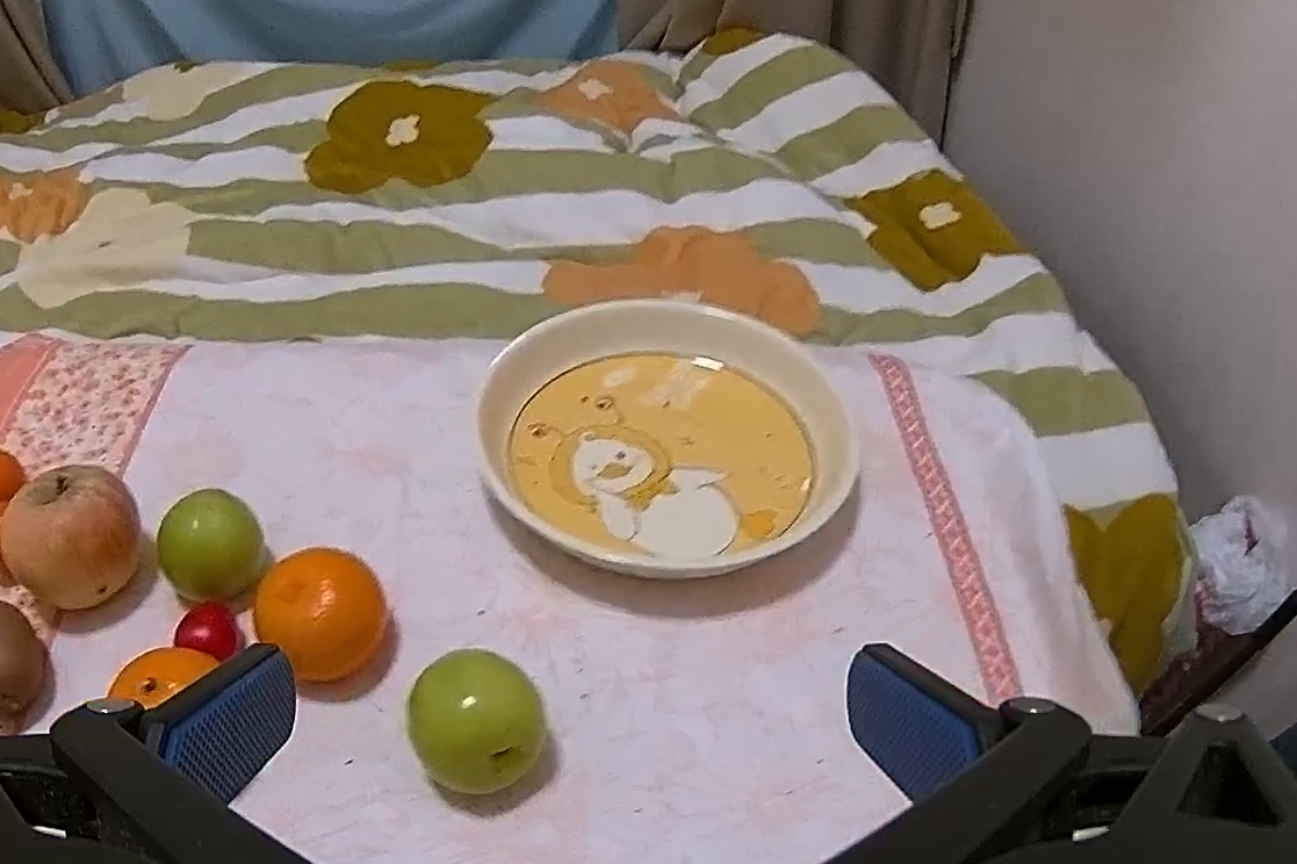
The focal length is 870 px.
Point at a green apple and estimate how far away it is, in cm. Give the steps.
Pixel: (477, 715)
Endpoints: (443, 655), (508, 784)
Size in pixels = √((508 − 443)² + (784 − 655)²) = 144 px
True size ≈ 5.5 cm
Depth = focal length × true size / size in pixels = 870 × 5.5 / 144 = 33.2 cm
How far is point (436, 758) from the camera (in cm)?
30.5
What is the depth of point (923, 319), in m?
0.83
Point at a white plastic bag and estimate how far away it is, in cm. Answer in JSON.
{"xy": [1245, 584], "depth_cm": 69.8}
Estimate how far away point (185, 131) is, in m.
1.18
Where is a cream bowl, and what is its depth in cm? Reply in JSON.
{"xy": [664, 328], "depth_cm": 50.9}
